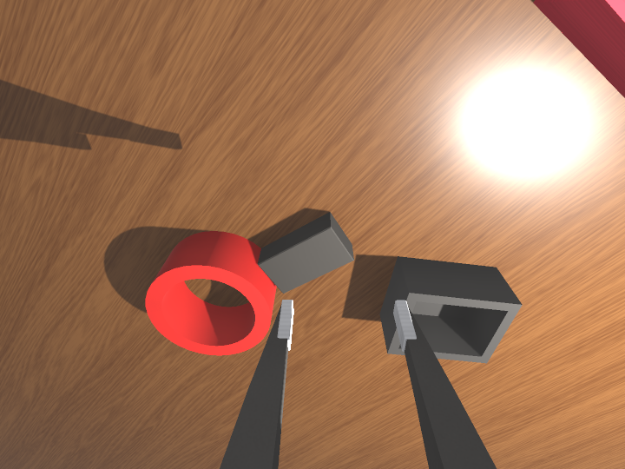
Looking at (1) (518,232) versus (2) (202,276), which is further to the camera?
(1) (518,232)

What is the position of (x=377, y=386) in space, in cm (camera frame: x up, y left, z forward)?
(-17.9, -7.6, 41.1)

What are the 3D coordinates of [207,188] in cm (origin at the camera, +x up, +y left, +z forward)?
(3.7, 8.3, 27.7)

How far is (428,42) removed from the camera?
22.0 cm

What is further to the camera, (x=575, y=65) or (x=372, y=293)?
(x=372, y=293)

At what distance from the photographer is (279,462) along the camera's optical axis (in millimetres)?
512

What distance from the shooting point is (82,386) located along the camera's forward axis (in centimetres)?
42.3

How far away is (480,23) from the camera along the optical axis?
0.214 metres

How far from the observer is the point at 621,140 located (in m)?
0.250

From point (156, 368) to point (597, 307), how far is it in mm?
466

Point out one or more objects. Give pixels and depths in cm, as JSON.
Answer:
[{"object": "box", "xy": [306, 254], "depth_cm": 27.9}, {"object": "tray", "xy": [450, 321], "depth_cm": 33.9}]

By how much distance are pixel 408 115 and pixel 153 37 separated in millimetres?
175

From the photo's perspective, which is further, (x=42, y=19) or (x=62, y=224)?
(x=62, y=224)

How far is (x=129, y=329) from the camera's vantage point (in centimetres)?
36.7

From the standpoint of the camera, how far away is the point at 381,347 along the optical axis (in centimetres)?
37.4

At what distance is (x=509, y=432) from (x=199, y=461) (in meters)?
0.436

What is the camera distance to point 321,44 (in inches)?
8.73

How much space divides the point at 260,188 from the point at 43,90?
16.1 cm
